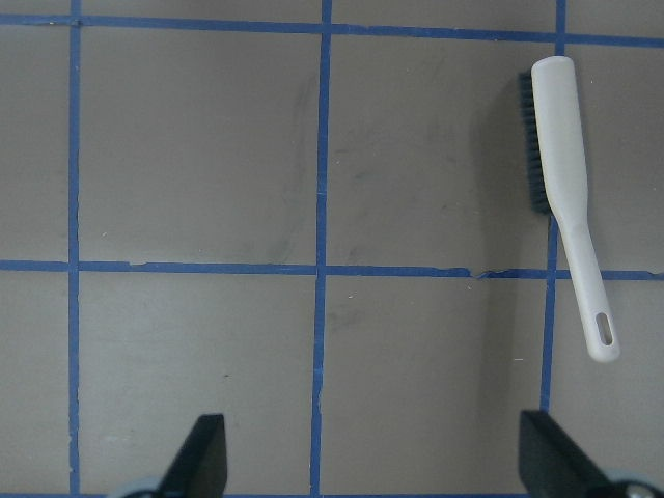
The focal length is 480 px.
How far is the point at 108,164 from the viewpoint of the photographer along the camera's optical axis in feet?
1.542

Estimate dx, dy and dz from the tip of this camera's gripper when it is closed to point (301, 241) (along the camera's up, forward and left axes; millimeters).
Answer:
(65, 323, 48)

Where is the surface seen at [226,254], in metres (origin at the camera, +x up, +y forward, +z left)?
(-0.009, 0.480, 0.111)

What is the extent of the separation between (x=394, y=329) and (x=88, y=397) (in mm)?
318

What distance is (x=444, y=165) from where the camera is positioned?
484mm

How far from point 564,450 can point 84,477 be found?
520 millimetres

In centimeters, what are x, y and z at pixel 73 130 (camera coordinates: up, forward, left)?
(11.3, 46.6, 25.8)

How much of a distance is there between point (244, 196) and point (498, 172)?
10.14 inches

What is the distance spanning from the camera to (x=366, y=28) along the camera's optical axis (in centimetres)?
47.1

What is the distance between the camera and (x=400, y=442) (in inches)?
19.66

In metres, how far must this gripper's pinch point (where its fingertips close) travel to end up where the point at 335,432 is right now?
0.362

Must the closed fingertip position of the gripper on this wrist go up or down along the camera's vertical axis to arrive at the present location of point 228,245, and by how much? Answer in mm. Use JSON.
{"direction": "up", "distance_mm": 61}

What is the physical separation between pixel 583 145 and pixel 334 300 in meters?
0.277

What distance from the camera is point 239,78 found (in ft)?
1.543

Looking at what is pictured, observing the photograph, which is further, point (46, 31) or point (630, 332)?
point (630, 332)

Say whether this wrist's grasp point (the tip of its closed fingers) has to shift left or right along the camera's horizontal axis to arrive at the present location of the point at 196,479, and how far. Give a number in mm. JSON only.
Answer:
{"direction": "left", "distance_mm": 45}

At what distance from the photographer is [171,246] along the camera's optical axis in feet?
1.567

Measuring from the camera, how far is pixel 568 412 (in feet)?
1.657

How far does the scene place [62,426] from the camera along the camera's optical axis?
48.4 cm

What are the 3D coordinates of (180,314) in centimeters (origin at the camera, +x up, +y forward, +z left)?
(-6.9, 48.2, 15.9)

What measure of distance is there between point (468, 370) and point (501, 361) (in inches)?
1.42

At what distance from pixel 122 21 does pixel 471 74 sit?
0.345 meters

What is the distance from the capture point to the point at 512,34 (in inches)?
18.77
